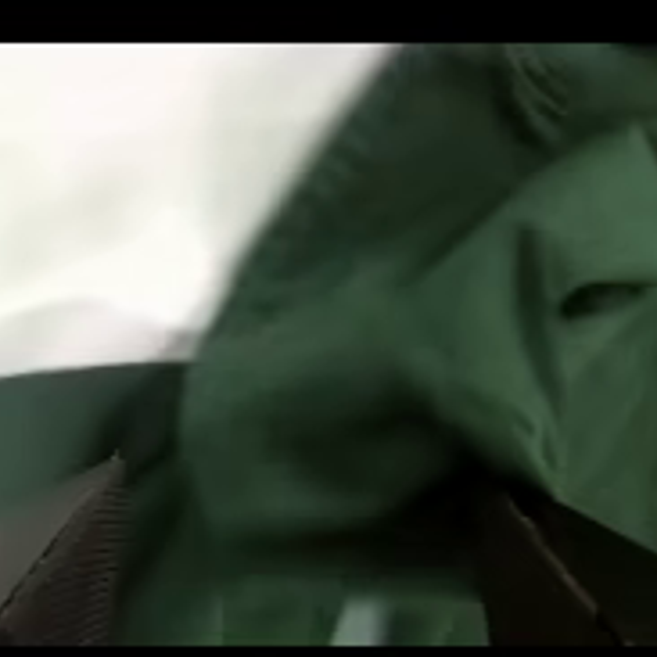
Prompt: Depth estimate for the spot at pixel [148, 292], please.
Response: Around 214 mm.

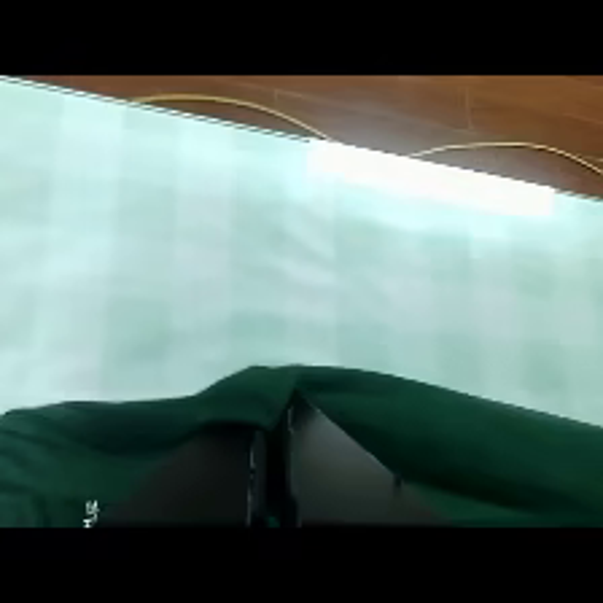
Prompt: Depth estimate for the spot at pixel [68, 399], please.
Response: Around 372 mm.

